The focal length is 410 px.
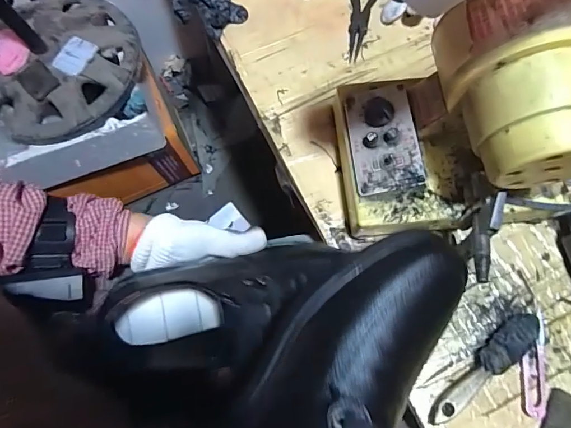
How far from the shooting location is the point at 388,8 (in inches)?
21.80

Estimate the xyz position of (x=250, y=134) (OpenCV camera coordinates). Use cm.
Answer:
(-8.8, -20.2, 101.9)

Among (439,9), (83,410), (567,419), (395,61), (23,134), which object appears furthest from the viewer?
(23,134)

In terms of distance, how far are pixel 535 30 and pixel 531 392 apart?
33.6 cm

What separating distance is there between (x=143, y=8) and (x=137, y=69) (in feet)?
0.91

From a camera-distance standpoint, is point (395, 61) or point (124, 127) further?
point (124, 127)

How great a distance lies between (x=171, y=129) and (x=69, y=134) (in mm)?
203

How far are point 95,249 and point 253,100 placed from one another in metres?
0.26

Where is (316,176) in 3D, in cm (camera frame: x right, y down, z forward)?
(3.7, -4.6, 48.3)

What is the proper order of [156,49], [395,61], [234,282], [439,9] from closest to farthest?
[439,9] → [234,282] → [395,61] → [156,49]

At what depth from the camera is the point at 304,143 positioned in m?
0.50

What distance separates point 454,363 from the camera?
0.42m

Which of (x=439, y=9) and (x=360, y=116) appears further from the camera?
(x=360, y=116)

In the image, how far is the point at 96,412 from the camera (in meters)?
0.29

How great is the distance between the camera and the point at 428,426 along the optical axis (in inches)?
15.73

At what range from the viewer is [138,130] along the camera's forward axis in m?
0.71

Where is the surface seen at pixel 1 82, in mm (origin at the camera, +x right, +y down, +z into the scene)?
(-475, -222, 683)

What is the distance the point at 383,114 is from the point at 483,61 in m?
0.12

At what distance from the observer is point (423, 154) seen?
0.43m

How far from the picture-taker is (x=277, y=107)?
51.2 centimetres

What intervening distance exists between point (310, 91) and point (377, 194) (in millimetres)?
185

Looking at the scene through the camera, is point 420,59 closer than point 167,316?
No

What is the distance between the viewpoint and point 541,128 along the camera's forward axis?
0.28m
